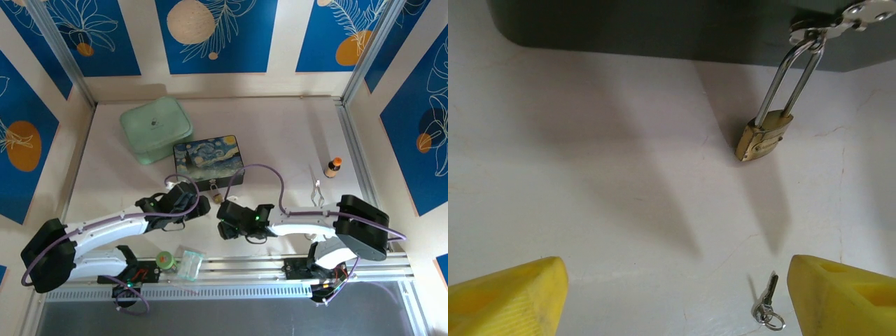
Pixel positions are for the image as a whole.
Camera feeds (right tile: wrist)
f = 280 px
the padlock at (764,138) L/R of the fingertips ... right
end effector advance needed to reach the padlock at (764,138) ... 75 mm
